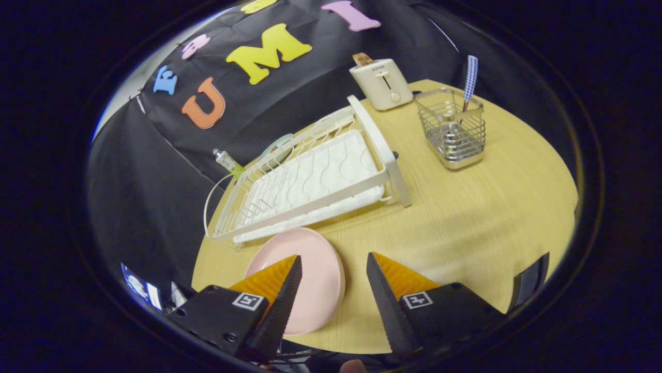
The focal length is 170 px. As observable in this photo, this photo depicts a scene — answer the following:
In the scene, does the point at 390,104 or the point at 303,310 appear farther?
the point at 390,104

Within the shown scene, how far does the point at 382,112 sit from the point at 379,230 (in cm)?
38.8

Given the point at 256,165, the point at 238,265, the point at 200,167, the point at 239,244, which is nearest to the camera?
the point at 238,265

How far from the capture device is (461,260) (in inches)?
4.86

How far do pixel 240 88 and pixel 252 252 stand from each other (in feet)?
2.66

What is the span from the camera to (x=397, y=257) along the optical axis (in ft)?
0.55

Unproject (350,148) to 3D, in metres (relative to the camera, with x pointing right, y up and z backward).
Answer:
(0.032, 0.102, -0.348)

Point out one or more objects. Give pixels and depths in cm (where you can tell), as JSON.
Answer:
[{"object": "plate", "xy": [317, 270], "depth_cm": 19.5}, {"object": "cream toaster", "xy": [381, 83], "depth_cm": 32.5}, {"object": "worktop", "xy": [465, 228], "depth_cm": 14.2}, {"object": "dish rack", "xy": [310, 181], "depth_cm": 34.8}, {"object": "spoon", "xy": [468, 85]}, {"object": "basket", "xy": [455, 135]}]

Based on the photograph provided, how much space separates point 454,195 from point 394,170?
0.10m

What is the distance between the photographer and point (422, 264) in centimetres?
14.6

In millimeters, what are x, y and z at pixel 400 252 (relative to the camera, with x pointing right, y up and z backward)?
(75, -82, -171)

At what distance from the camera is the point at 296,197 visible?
13.38 inches

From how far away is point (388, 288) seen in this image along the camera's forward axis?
8.2cm

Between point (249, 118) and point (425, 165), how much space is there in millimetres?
824

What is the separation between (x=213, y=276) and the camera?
34.0 centimetres

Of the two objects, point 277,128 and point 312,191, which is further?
point 277,128

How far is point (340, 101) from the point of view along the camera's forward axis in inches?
25.62

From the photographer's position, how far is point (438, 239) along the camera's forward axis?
0.15 metres
